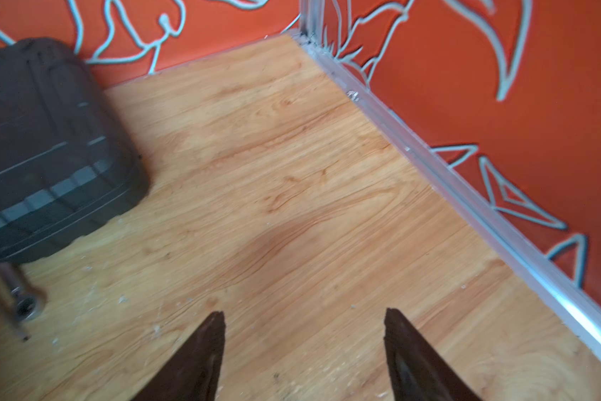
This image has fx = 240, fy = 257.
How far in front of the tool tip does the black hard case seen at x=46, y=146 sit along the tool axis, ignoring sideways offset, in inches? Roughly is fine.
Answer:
5 in
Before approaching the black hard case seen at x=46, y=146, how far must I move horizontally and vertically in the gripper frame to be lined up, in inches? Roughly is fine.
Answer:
left 9 in, up 1 in
